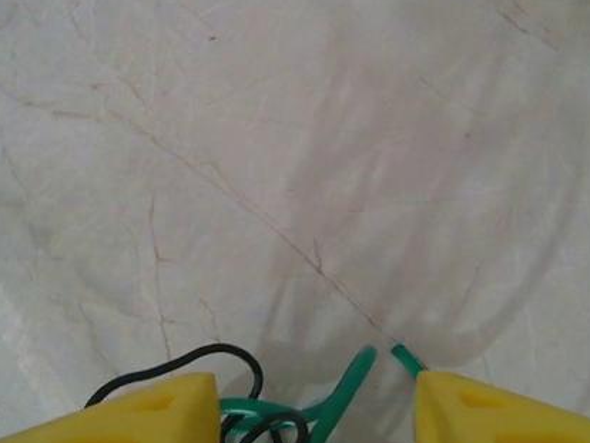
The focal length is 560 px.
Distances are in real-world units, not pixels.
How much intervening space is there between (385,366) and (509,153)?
0.059 m

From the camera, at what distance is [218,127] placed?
0.142 metres

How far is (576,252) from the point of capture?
130 millimetres

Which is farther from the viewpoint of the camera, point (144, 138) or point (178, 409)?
point (144, 138)

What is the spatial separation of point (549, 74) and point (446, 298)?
0.202 feet

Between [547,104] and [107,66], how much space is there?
11.3 cm

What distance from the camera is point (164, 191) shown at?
0.461 feet

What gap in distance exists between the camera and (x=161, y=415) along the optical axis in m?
0.077

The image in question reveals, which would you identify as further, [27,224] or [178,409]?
[27,224]

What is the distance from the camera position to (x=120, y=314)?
0.137m

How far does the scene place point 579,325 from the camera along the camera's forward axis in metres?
0.127

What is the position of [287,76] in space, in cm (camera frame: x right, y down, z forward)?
(-0.2, -3.7, 14.2)

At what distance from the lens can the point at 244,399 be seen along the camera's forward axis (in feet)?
0.401

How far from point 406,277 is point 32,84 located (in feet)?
0.359

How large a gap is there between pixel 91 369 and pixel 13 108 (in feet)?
0.233

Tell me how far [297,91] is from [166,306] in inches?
2.45

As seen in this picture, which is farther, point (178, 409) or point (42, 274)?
point (42, 274)

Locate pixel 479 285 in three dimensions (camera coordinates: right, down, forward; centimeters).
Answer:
(4.3, 1.5, 13.1)

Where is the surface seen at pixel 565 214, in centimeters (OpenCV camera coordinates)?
(6.4, -0.2, 13.1)

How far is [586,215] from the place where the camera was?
13.1 centimetres

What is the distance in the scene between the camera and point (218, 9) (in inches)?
5.76
